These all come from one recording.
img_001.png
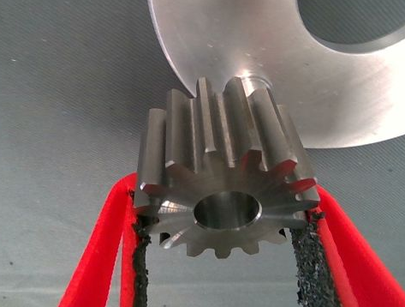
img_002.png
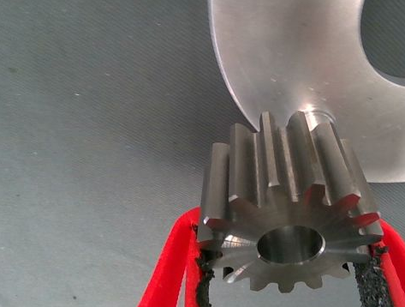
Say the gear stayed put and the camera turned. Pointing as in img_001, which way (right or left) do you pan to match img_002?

left

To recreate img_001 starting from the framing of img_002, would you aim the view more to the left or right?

right

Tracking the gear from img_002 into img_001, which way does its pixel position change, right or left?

left

